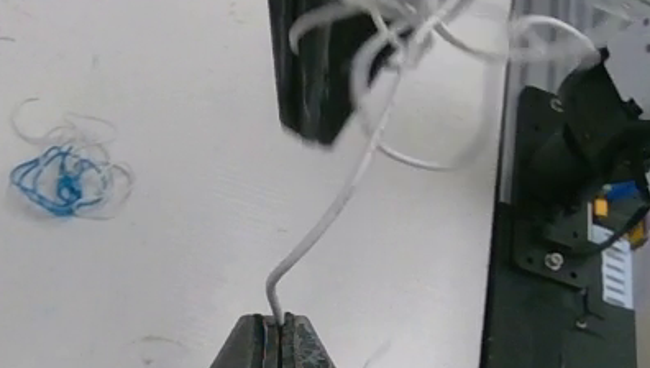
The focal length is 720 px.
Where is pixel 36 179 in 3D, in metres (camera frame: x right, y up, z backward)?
(-0.202, 0.003, -0.491)

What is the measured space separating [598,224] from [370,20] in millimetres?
505

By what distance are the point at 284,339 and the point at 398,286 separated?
0.421 m

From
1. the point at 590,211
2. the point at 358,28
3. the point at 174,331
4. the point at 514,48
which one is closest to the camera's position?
the point at 358,28

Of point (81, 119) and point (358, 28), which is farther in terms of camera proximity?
point (81, 119)

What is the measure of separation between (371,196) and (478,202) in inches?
3.79

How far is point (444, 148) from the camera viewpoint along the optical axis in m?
0.623

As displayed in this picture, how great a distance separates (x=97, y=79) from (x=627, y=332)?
47.0cm

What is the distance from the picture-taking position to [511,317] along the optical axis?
557 millimetres

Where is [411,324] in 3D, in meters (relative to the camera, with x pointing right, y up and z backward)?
(0.063, -0.104, -0.526)

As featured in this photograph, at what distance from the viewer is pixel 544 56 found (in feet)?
2.370

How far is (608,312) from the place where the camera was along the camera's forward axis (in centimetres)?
59.0

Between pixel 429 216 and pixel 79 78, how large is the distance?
0.967 feet

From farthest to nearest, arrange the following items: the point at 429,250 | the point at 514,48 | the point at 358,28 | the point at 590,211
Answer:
the point at 514,48, the point at 590,211, the point at 429,250, the point at 358,28

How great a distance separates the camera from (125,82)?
0.556 metres

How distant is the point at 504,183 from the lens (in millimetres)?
627

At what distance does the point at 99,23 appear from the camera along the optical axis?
0.576m

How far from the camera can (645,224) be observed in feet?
2.126

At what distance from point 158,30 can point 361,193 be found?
21.4 cm

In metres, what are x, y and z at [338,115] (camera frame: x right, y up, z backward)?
(0.004, 0.019, -0.202)

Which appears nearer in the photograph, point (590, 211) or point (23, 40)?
point (23, 40)

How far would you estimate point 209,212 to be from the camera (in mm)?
521

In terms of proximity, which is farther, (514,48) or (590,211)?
(514,48)
